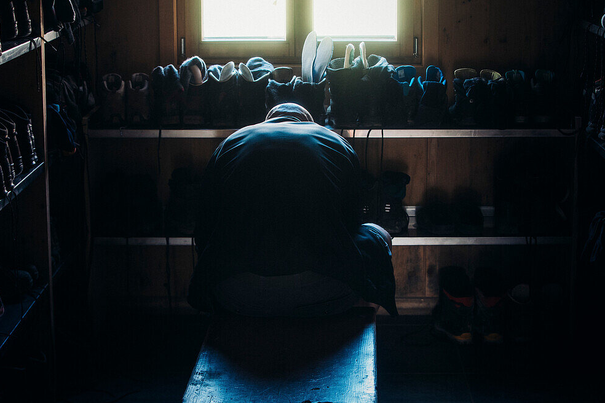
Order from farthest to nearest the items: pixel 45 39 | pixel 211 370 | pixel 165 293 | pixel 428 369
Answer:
1. pixel 165 293
2. pixel 428 369
3. pixel 45 39
4. pixel 211 370

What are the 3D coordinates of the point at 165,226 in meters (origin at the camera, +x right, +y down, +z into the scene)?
(-0.70, 0.13, 3.65)

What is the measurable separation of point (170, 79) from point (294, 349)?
5.49 ft

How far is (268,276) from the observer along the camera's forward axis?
95.5 inches

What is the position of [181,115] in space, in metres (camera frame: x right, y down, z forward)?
(-0.59, -0.42, 3.54)

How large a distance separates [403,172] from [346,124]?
52 centimetres

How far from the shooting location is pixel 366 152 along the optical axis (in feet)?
11.4

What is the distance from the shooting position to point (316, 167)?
2483 millimetres

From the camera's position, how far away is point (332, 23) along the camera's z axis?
151 inches

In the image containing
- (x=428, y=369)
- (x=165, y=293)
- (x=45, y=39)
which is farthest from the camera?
(x=165, y=293)

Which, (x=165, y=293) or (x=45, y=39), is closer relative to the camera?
(x=45, y=39)

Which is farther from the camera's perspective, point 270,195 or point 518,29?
point 518,29

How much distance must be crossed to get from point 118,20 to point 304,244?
6.32ft

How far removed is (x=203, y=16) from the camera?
3814 mm

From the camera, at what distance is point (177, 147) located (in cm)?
387

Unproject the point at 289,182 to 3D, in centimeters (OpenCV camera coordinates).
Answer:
(-4, -7, 245)

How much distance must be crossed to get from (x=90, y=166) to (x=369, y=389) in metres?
2.04

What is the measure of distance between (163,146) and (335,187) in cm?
163

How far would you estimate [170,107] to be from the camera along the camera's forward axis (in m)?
3.55

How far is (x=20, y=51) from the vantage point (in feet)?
8.48

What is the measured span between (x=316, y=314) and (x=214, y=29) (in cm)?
191

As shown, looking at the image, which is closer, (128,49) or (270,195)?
(270,195)

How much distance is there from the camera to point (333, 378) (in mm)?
2166
